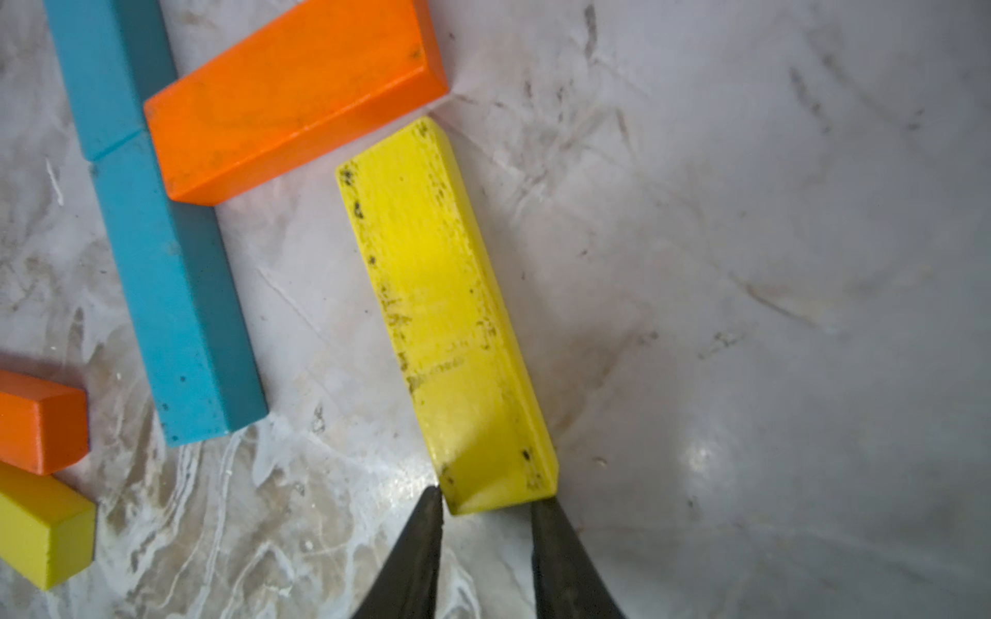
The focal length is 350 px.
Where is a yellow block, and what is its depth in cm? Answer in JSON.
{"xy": [408, 205], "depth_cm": 8.3}
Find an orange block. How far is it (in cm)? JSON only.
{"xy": [338, 67], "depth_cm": 8.6}
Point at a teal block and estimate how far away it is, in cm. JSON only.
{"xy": [166, 243], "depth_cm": 10.5}
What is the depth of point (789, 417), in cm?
7.9
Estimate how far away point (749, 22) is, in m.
0.075
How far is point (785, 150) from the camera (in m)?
0.075
